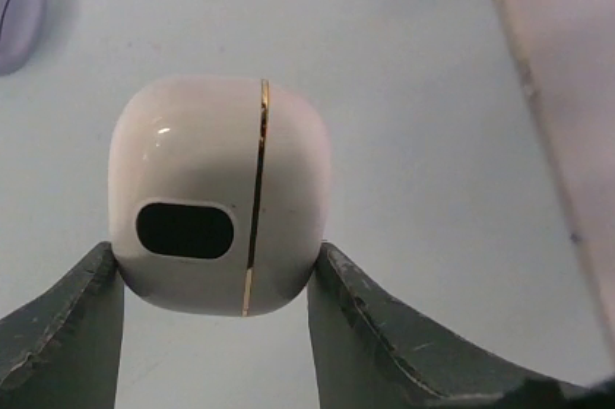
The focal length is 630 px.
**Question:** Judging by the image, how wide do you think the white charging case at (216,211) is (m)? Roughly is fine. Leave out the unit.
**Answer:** 0.04

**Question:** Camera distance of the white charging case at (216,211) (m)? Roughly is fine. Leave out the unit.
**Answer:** 0.12

